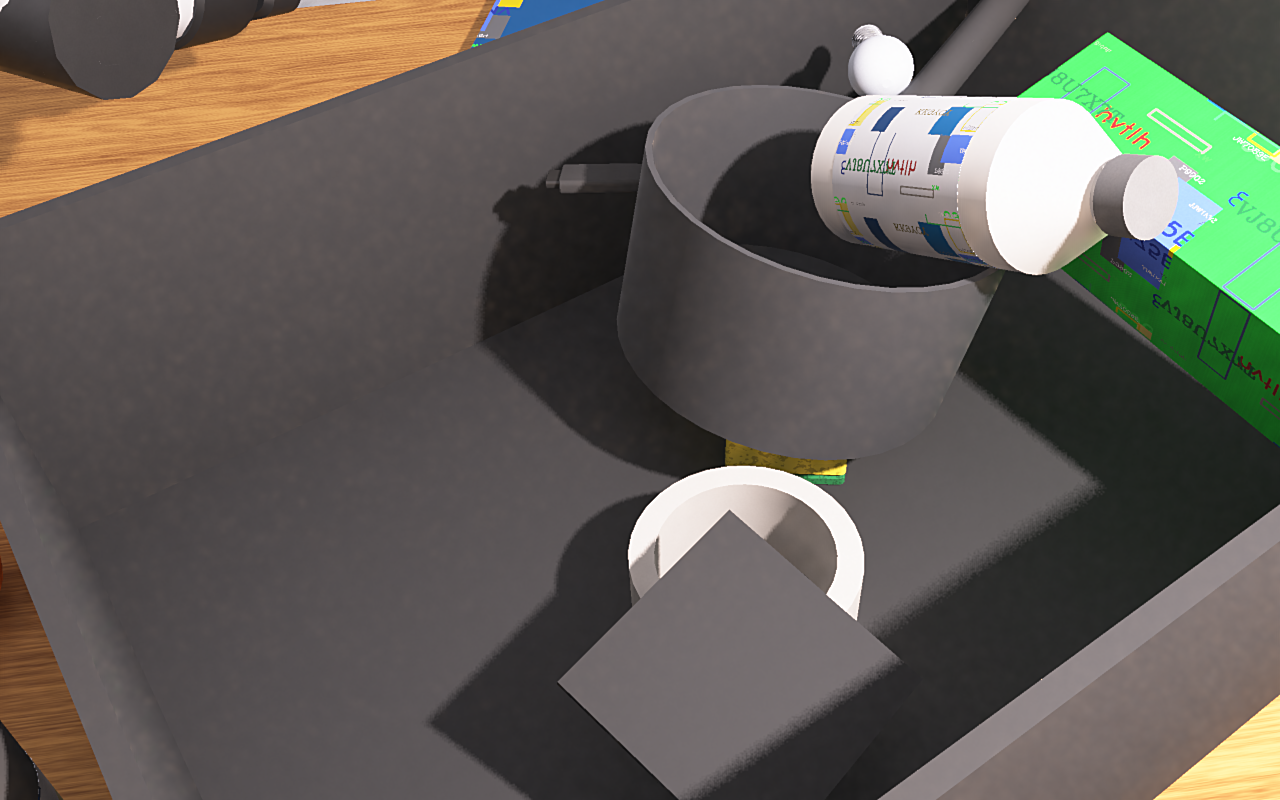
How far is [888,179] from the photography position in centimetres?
50.1

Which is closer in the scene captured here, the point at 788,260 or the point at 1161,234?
the point at 1161,234

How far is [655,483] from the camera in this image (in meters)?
0.597

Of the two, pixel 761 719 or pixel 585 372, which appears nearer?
pixel 761 719

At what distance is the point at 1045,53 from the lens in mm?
717

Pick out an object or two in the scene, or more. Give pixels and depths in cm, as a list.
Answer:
- bulb (878, 63): 61.3 cm
- plug (595, 178): 57.4 cm

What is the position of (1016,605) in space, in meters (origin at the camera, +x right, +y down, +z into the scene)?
(0.167, 0.091, 0.538)

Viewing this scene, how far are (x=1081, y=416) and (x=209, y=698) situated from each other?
43.7 cm

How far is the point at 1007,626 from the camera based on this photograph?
530 mm

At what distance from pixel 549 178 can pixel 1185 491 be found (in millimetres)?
338

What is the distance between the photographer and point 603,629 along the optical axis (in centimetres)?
53.7

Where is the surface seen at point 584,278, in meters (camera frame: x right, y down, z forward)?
(-0.032, -0.070, 0.695)

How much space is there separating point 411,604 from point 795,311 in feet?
0.721

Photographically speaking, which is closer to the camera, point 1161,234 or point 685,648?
point 685,648

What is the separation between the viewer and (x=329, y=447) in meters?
0.623

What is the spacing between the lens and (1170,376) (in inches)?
24.99

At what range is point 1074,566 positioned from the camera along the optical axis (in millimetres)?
551

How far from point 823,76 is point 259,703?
462 mm
